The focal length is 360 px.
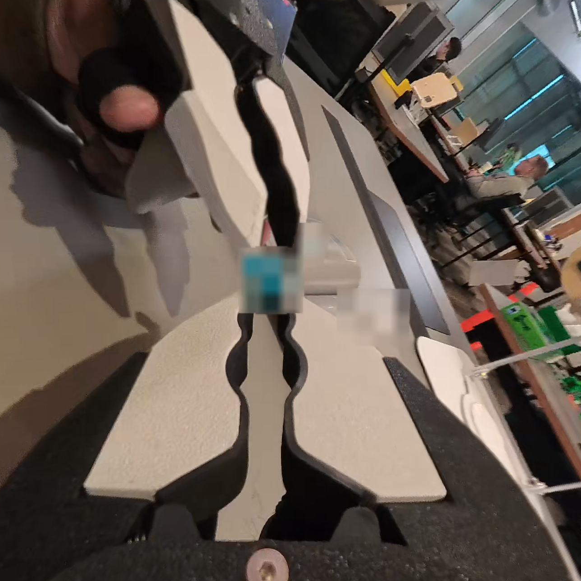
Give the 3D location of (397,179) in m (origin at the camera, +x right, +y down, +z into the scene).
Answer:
(1.115, -1.154, 4.052)

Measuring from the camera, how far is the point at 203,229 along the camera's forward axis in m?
0.269

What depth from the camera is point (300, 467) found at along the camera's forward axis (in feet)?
0.225

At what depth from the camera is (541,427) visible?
1.554 m

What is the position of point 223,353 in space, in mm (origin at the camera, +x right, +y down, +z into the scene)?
(-18, 17, 94)

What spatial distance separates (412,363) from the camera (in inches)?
15.85

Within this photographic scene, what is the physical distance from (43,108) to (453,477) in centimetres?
25.5

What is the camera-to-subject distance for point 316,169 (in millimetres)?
501

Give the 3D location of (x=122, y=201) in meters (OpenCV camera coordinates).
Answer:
(-0.107, -0.055, 0.227)

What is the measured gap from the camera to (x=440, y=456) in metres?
0.071

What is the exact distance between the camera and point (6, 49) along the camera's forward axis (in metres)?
0.173

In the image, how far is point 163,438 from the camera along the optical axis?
0.226ft

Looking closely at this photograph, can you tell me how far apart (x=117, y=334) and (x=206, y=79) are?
121 millimetres

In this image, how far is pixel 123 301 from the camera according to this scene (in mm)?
189
